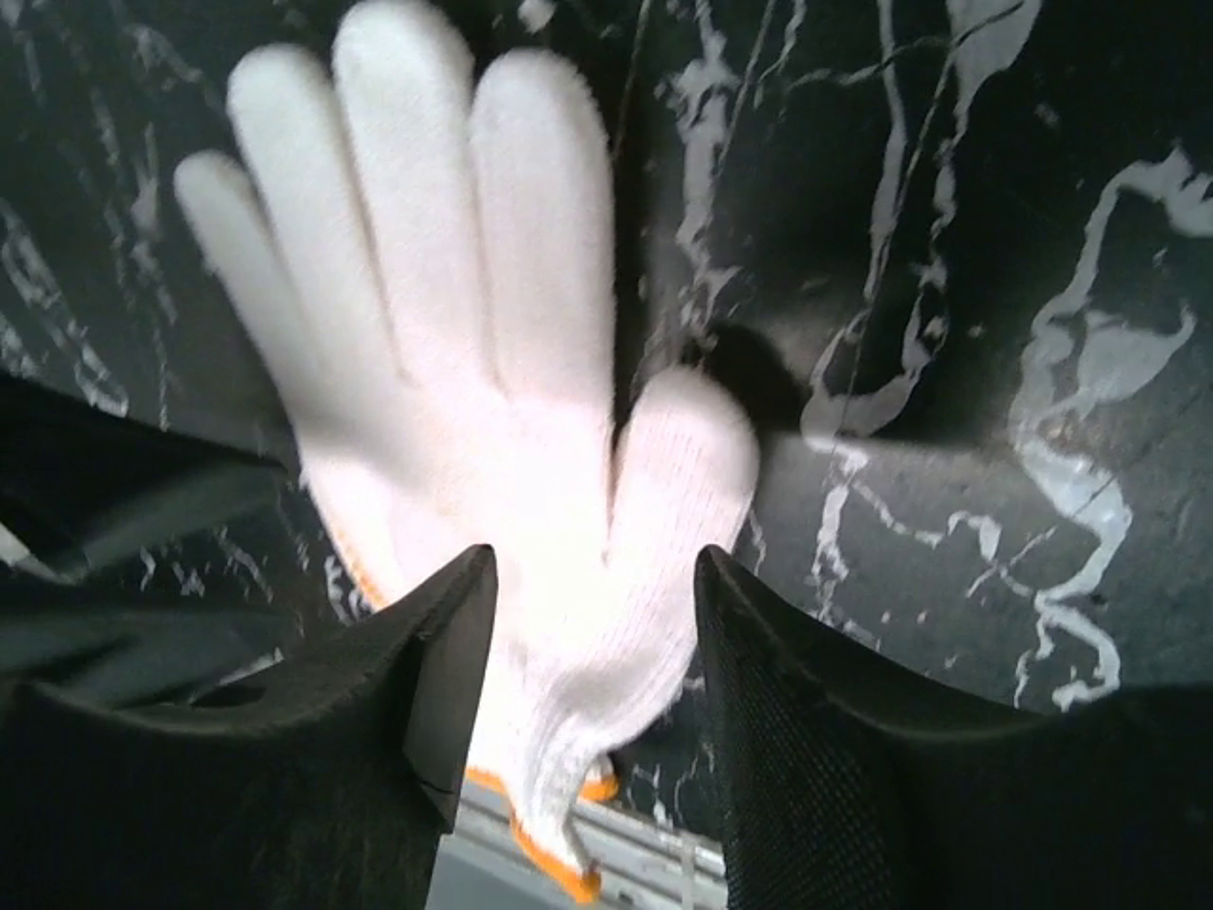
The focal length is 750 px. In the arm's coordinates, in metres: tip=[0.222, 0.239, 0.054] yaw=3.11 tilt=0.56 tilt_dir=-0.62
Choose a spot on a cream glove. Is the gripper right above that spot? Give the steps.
Cream glove: pixel (419, 279)
Where the gripper would land: (654, 489)
Offset right in the picture ≈ -0.059 m
Offset up in the picture ≈ 0.041 m
Picture right, in the arm's axes = (cos(yaw), sin(yaw)) = (cos(3.11), sin(3.11)) = (-1.000, 0.032)
Picture up, in the arm's axes = (-sin(yaw), cos(yaw)) = (-0.032, -1.000)
Move = offset right × picture right + offset up × picture up = -0.059 × (-1.000, 0.032) + 0.041 × (-0.032, -1.000) = (0.058, -0.043) m
Target = tip + move = (0.222, 0.239) + (0.058, -0.043) = (0.280, 0.196) m
Length of the move = √(0.058² + (-0.043)²) = 0.072 m
Lined up (within 0.02 m)? 0.072 ≥ 0.02, so no
